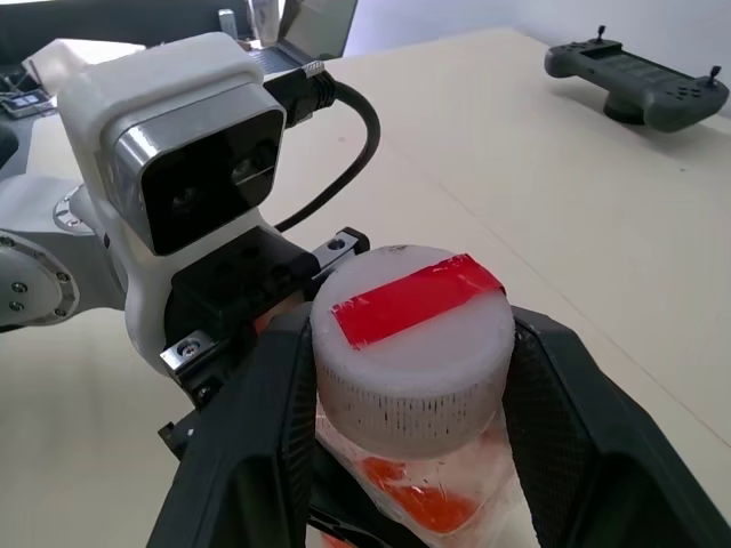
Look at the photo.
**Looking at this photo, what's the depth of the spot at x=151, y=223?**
Maybe 4.5in.

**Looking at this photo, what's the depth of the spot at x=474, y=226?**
Maybe 16.0in.

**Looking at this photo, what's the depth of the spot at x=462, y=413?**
Maybe 3.1in.

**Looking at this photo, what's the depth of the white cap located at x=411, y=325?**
Maybe 3.2in.

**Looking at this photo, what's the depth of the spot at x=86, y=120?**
Maybe 4.0in.

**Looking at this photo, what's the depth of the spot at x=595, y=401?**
Maybe 2.5in.

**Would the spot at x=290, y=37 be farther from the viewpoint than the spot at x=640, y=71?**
Yes

